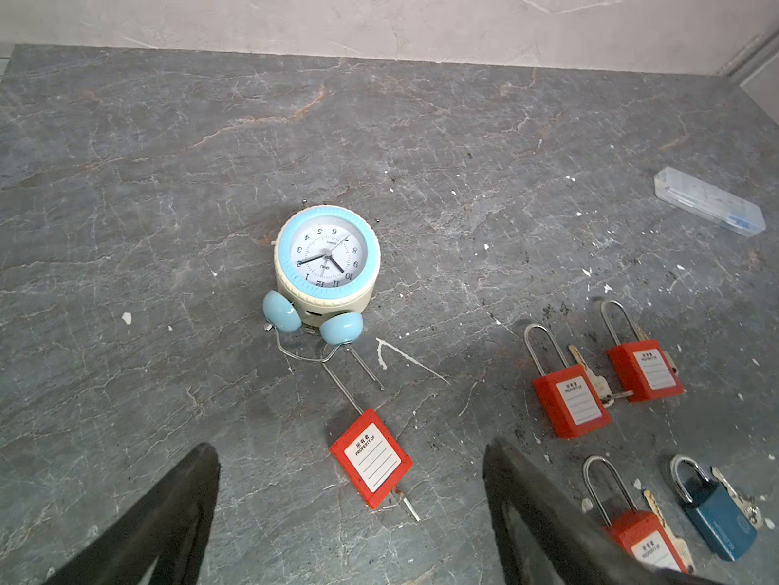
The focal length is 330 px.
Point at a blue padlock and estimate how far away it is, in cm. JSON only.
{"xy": [717, 517], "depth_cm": 24.5}
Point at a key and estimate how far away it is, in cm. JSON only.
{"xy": [407, 507], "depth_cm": 22.9}
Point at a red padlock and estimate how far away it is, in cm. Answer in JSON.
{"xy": [370, 458], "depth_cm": 22.1}
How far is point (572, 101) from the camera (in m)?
0.483
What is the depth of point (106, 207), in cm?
29.5
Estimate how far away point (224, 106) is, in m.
0.370
